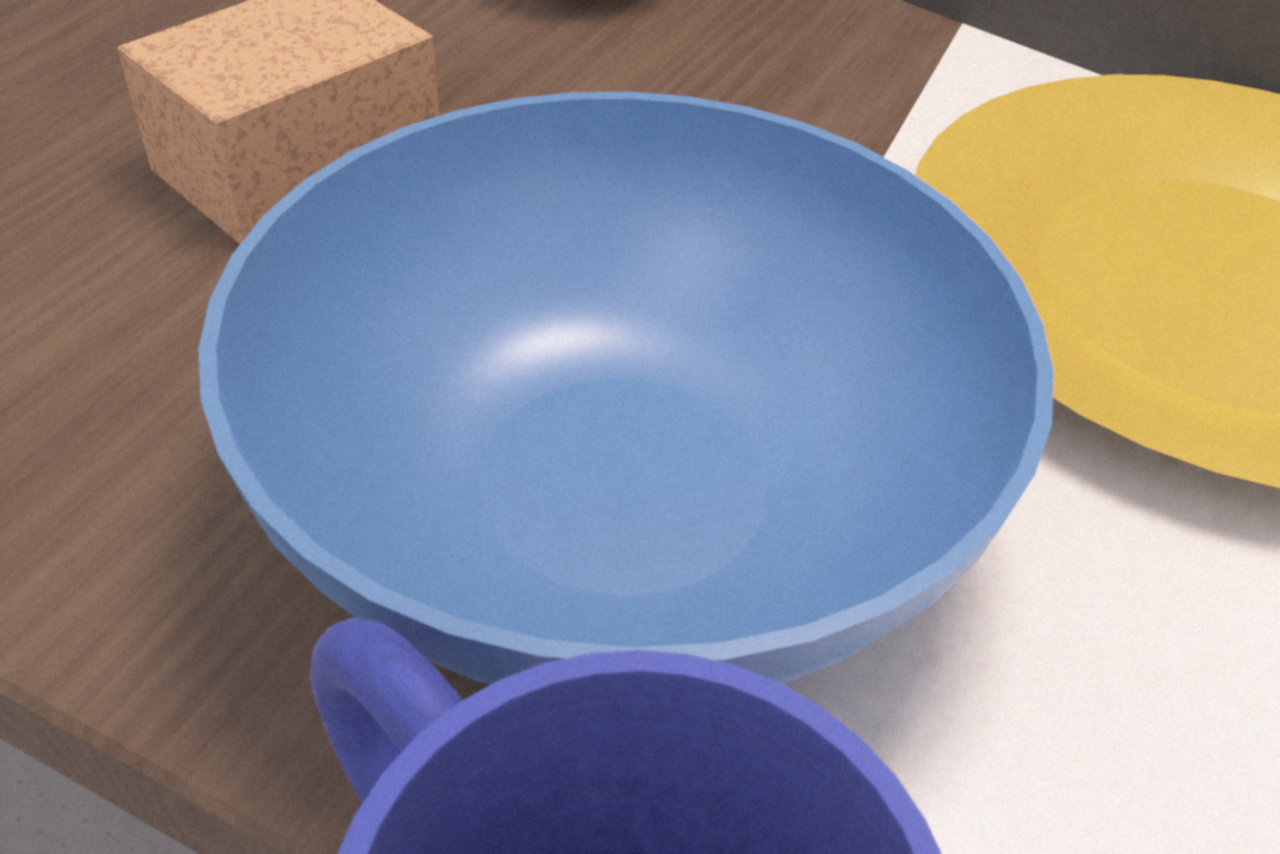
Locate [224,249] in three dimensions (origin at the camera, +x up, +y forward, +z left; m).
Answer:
(0.046, 0.329, 0.109)

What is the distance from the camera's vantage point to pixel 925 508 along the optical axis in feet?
0.814

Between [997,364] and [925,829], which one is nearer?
[925,829]

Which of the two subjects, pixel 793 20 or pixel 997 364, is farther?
pixel 793 20

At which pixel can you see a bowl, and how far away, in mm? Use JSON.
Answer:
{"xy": [625, 385], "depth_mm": 293}

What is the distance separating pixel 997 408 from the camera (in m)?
0.245

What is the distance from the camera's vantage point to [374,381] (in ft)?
0.899

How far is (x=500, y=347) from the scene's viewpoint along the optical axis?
295 millimetres

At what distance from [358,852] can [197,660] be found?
12.1cm

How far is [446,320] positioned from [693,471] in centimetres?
6.8

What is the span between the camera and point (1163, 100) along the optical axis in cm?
37.5

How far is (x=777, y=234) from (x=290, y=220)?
0.366ft

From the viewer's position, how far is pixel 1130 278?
0.329 m

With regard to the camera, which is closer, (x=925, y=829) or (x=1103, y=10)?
(x=925, y=829)

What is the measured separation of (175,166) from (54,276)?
0.043m

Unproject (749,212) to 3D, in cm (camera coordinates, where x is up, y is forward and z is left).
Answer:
(5.1, 29.9, -2.6)

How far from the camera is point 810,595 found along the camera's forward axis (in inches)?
9.64

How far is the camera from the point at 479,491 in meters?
0.268
